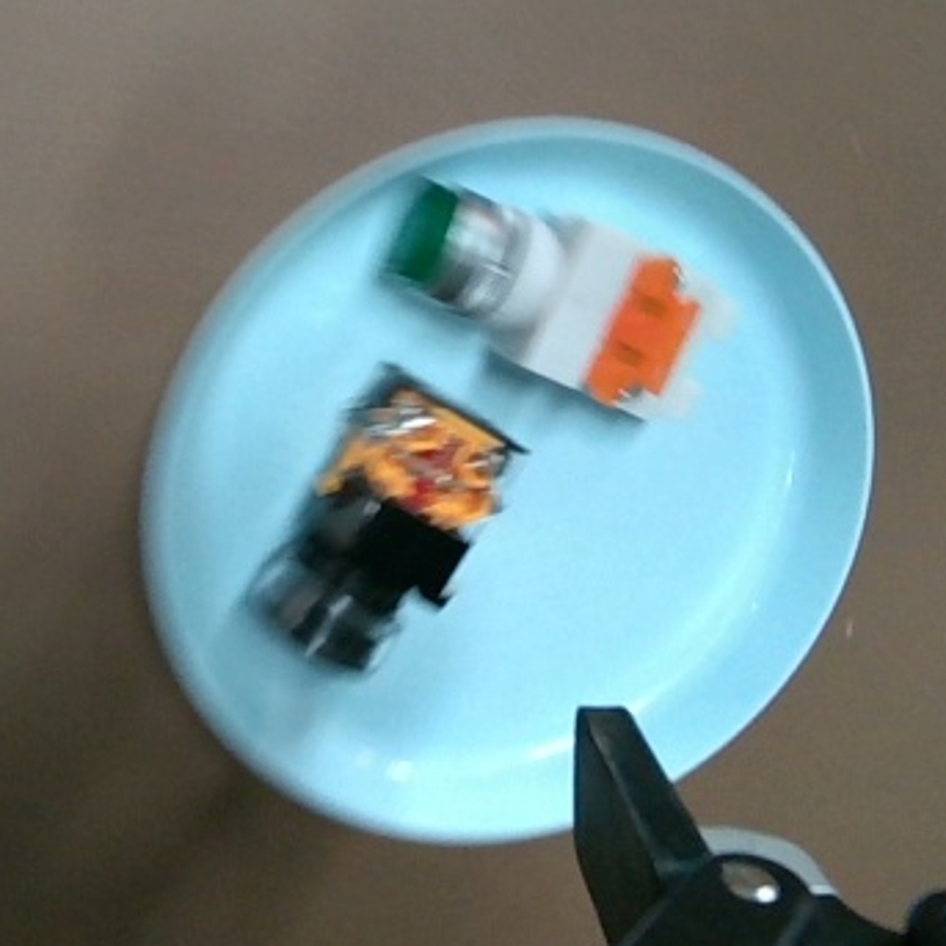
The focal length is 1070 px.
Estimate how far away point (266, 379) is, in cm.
25.2
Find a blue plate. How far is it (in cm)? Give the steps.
Location: (660, 566)
Edge pixels: (237, 752), (779, 210)
Size in pixels = √((779 - 237)² + (752 - 210)²) = 767 px
Real size ≈ 18.5 cm
Distance = focal length · real size / size in pixels = 1070 · 18.5 / 767 = 25.8 cm
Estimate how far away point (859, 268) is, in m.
0.281
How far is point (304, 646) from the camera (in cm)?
25.0
